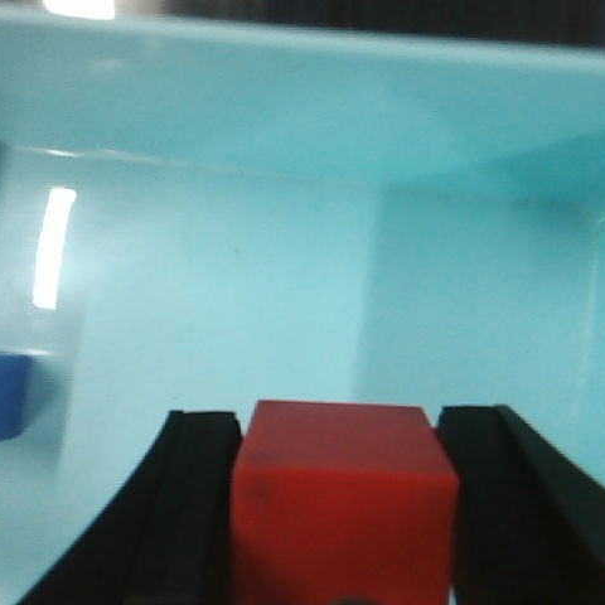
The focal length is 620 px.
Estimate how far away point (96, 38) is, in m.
0.187
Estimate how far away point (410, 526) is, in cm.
8.9
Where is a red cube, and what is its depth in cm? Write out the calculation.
Pixel: (343, 493)
Edges: (232, 502), (456, 502)
Apparent size = 456 - 232 = 224 px
Physical size ≈ 3.2 cm
Distance = focal length * physical size / apparent size = 620 * 3.2 / 224 = 8.9 cm
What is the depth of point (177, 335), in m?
0.272
